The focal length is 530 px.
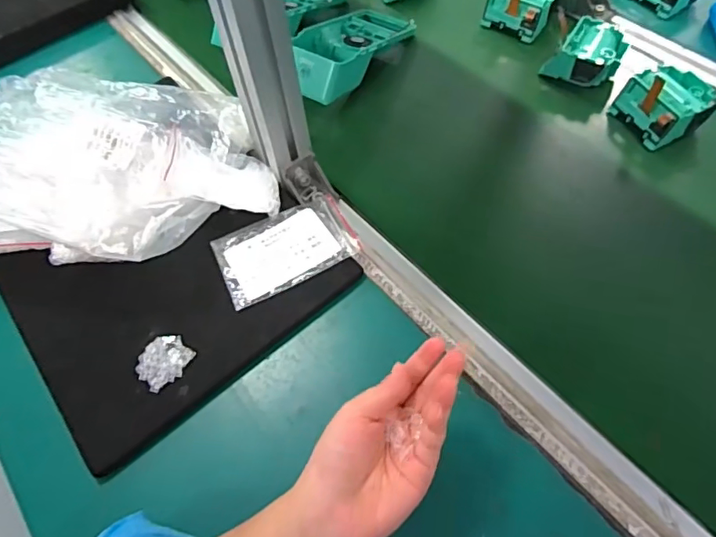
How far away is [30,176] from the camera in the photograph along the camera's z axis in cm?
46.7

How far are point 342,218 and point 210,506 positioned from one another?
252 millimetres

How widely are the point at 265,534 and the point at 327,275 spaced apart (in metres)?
0.206

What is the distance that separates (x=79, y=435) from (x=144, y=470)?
0.198 feet

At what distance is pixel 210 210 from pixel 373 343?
188mm

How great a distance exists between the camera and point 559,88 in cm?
59.3

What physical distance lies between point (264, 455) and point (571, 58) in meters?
0.500

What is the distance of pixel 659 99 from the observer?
0.515 meters

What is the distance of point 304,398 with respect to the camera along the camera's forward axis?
1.359 ft

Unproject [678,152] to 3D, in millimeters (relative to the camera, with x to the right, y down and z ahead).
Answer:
(332, -121, 529)

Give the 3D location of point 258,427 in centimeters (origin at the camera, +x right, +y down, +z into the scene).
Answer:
(-7.2, 11.7, 40.7)

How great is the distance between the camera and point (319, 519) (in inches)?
12.17

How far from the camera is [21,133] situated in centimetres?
49.9

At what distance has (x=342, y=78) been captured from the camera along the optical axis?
56.7cm

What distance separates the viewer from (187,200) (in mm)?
461

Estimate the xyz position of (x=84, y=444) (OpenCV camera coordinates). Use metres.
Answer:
(-0.200, 0.128, 0.412)

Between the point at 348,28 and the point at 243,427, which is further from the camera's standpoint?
the point at 348,28

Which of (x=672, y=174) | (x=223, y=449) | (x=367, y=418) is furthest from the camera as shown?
(x=672, y=174)

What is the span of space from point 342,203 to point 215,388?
205mm

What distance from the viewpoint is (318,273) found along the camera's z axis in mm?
462

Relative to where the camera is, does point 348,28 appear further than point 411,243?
Yes

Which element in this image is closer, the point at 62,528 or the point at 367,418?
the point at 367,418

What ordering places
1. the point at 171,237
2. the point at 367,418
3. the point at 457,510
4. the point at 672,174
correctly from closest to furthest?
the point at 367,418, the point at 457,510, the point at 171,237, the point at 672,174
